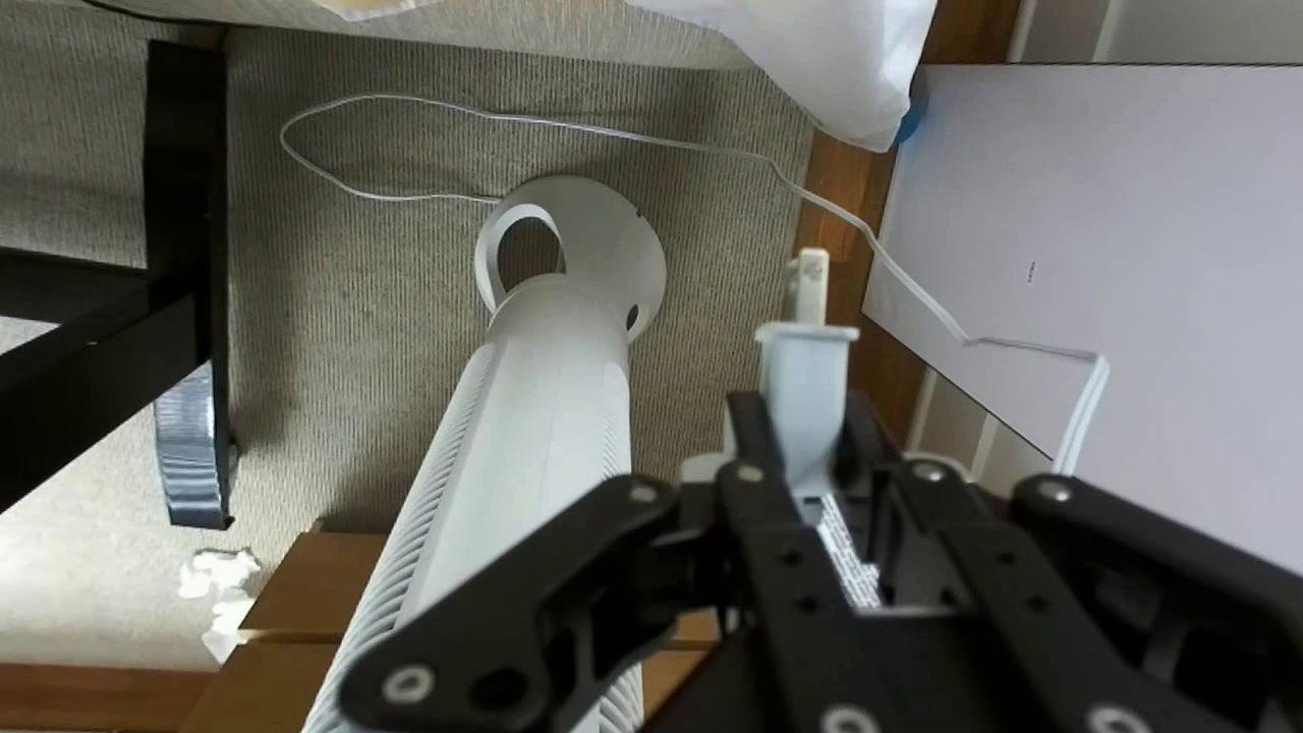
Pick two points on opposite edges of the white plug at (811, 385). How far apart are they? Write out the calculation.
Physical size ≈ 1.8 cm
Edges: (759, 376), (846, 392)
Size in pixels = √((846 − 759)² + (392 − 376)²) = 88 px
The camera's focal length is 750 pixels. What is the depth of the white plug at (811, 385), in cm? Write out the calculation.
Distance = focal length × physical size / size in pixels = 750 × 1.8 / 88 = 15.3 cm
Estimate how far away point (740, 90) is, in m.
1.01
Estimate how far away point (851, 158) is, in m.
1.06
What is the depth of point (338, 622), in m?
0.96
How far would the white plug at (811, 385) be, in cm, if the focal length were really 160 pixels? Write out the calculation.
Distance = focal length × physical size / size in pixels = 160 × 1.8 / 88 = 3.3 cm
